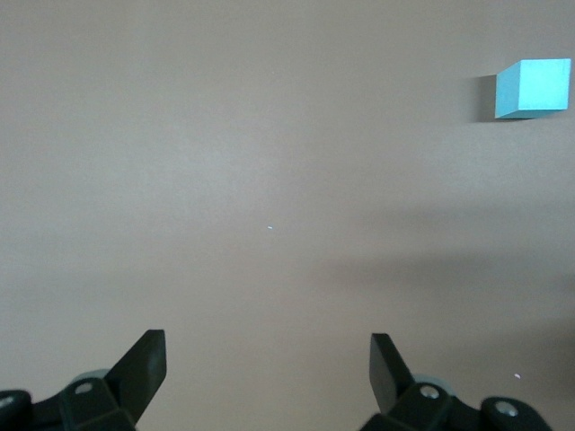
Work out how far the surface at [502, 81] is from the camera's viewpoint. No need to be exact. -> From the viewpoint of this photo, the surface at [502, 81] is 47cm away.
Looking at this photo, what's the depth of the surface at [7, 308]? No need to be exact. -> The scene depth at the surface at [7, 308] is 57cm.
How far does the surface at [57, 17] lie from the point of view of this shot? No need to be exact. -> In camera coordinates, the surface at [57, 17] has a depth of 52cm.
